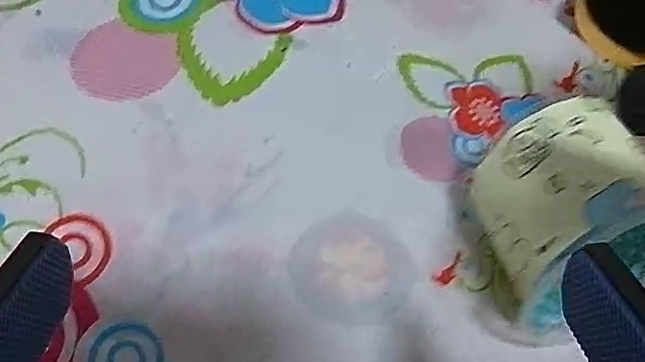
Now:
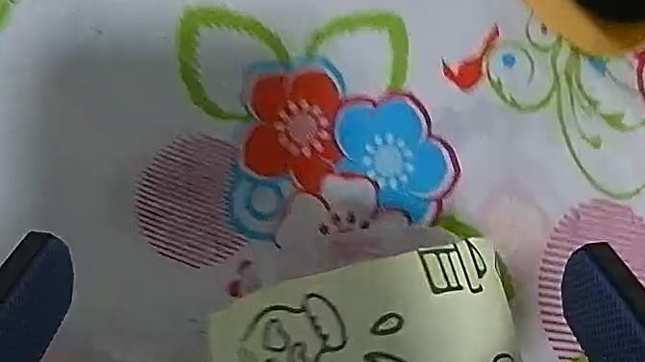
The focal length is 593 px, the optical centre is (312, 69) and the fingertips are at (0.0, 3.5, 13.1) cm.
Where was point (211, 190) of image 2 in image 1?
[442, 143]
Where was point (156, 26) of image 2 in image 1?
[383, 64]
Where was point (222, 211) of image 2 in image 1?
[450, 153]
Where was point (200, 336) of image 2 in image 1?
[454, 221]
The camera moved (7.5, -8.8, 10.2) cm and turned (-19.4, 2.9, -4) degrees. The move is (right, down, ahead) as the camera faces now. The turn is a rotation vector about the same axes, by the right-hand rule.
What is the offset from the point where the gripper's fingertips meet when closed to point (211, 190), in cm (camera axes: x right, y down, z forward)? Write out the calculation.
Same point in image 1: (442, 143)
Lens distortion: small
With the camera's turn undone = (442, 143) rotated by (19.4, -2.9, 4) degrees = (414, -52)
Parallax in y = -52 − 190 = -242 px
Pixels from centre = -52 − 69 = -121 px
Depth = (focal length × move down − pixels from centre × move ahead) ÷ parallax = (593 × (-8.8) − (-121) × 10.2) ÷ (-242) = (-5218.4 − (-1234.2)) ÷ (-242) = -3984.2 ÷ (-242) = 16.5 cm
Right of the camera ≈ -2.9 cm
Down from the camera ≈ 3.5 cm
From the fingertips = (right, down, depth) − fingertips = (-2.9, 3.5, 16.5) − (0.0, 3.5, 13.1) = (-2.9, 0.0, 3.4) cm
Is that point where the fingertips would close? no
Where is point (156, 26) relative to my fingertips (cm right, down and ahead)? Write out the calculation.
Same point in image 1: (383, 64)
Lens distortion: small
With the camera's turn undone = (383, 64) rotated by (19.4, -2.9, 4) degrees = (363, -140)
Parallax in x = 363 − 156 = 207 px
Pixels from centre = 363 − 312 = 51 px
Depth = (focal length × move right − pixels from centre × move ahead) ÷ parallax = (593 × 7.5 − 51 × 10.2) ÷ 207 = (4447.5 − 520.2) ÷ 207 = 3927.3 ÷ 207 = 19.0 cm
Right of the camera ≈ -5.2 cm
Down from the camera ≈ -1.4 cm
From the fingertips = (right, down, depth) − fingertips = (-5.2, -1.4, 19.0) − (0.0, 3.5, 13.1) = (-5.2, -4.9, 5.9) cm
Is that point where the fingertips would close? no
